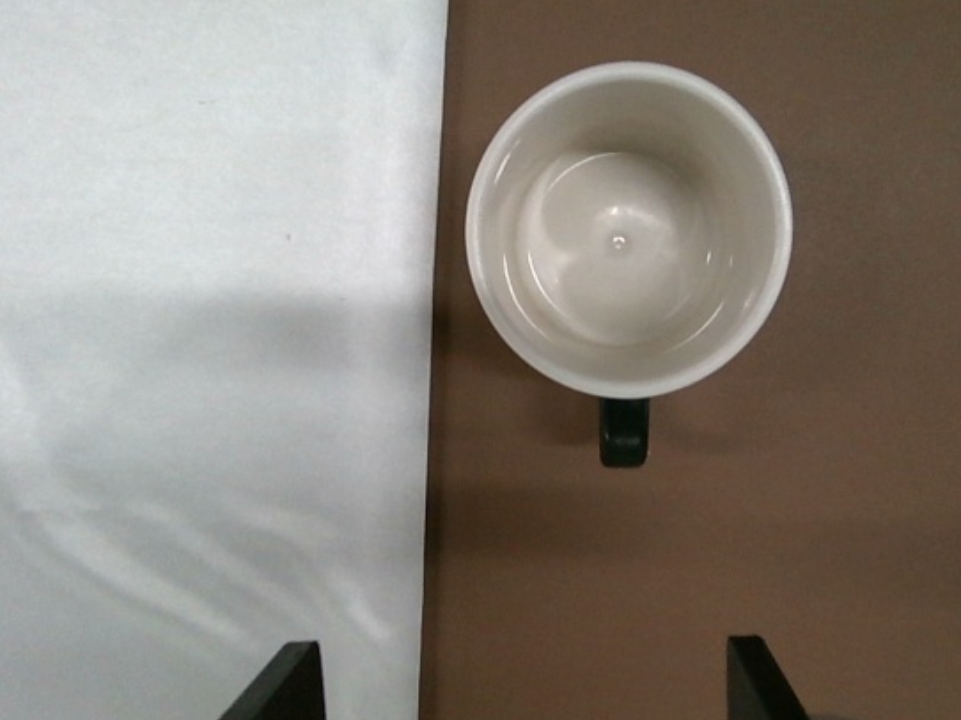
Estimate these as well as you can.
Rotate the picture 90 degrees anticlockwise: which edge, bottom or top, is the black handle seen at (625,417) now closer to?
=> top
Rejecting the object shown higher in the frame, which of the black handle or the cup would be chosen?
=> the black handle
Using the usual image convention with the origin at the top-left corner, which has a smaller row index: the cup or the black handle?
=> the cup
Would the horizontal pixel coordinate of the centre be smaller than that of the cup?
=> yes
